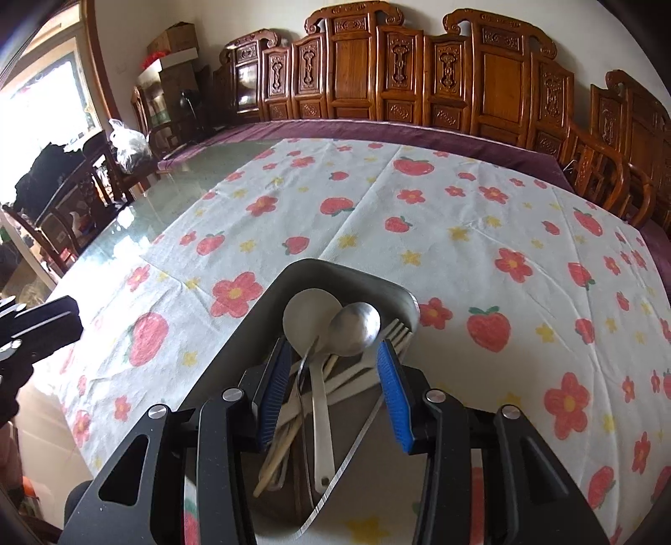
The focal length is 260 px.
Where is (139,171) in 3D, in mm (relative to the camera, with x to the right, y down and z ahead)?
(-1266, -724, 1209)

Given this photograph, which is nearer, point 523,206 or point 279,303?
point 279,303

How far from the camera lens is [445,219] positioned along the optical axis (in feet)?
1.086

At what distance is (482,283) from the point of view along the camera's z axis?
0.255 m

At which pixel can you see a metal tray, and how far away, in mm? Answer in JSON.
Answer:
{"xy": [252, 331], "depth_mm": 206}

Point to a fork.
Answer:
(392, 333)

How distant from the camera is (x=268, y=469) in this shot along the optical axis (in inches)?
5.85

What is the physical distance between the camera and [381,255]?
29.9cm

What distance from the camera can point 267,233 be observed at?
1.161 ft

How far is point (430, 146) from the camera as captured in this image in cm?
77.0

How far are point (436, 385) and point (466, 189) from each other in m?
0.338

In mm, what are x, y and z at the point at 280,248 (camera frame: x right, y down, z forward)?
(-70, -45, 330)

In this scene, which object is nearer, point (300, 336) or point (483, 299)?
point (300, 336)

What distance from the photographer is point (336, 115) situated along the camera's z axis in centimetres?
111.5

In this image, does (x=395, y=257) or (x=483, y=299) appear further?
(x=395, y=257)

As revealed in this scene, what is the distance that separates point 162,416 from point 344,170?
47.4 centimetres

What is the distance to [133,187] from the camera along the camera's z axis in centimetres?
117.6

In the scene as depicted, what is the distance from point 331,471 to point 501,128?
1.241 meters

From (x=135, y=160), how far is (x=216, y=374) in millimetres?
1782
